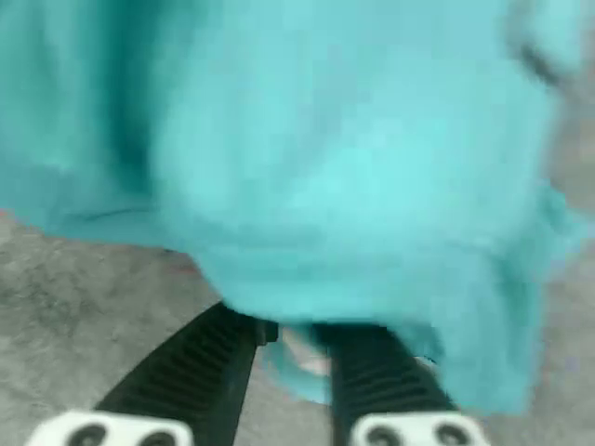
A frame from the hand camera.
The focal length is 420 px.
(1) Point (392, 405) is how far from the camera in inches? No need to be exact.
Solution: Depth: 3 in.
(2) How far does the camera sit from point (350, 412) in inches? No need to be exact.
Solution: I'd say 3 in.
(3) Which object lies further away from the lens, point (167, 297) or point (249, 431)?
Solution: Point (249, 431), it's more distant.
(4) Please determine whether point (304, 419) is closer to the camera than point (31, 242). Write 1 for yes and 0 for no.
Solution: 0
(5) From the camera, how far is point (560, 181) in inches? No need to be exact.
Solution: Maybe 6 in.
